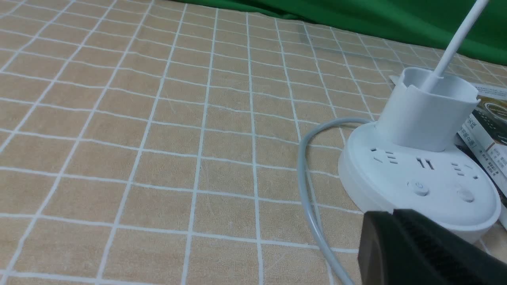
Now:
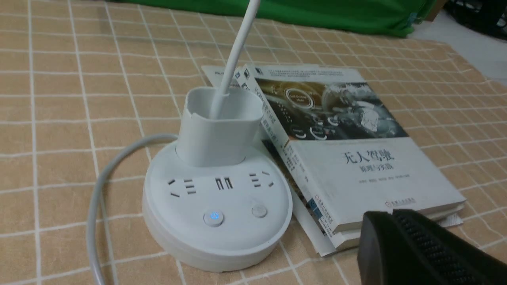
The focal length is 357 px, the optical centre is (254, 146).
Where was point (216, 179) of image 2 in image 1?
[417, 158]
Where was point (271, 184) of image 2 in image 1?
[475, 177]
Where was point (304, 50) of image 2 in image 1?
[492, 82]
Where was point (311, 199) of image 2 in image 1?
out of view
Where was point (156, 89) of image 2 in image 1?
[346, 87]
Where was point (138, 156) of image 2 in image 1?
[333, 132]
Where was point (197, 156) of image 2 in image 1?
[401, 131]
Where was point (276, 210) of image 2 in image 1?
[484, 200]
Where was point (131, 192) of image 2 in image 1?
[328, 158]
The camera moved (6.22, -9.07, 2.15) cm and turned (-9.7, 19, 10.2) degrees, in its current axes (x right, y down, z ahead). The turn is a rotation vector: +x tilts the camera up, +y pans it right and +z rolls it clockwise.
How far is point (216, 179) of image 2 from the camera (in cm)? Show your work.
Match in image 1: (417, 158)
Lens distortion: small
With the camera's turn undone = (417, 158) rotated by (9.7, -19, -10.2) degrees = (285, 82)
Shift in y = 82 - 179 = -97 px
Pixels from centre = 82 - 146 = -64 px
Depth = (focal length * move down - pixels from centre * move ahead) / shift = (357 * (-9.07) - (-64) * 2.15) / (-97) = (-3237.99 - (-137.6)) / (-97) = -3100.39 / (-97) = 32.0 cm
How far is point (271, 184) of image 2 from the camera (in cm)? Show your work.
Match in image 1: (475, 177)
Lens distortion: small
With the camera's turn undone = (475, 177) rotated by (9.7, -19, -10.2) degrees = (333, 91)
Shift in y = 91 - 184 = -93 px
Pixels from centre = 91 - 146 = -55 px
Depth = (focal length * move down - pixels from centre * move ahead) / shift = (357 * (-9.07) - (-55) * 2.15) / (-93) = (-3237.99 - (-118.25)) / (-93) = -3119.74 / (-93) = 33.5 cm
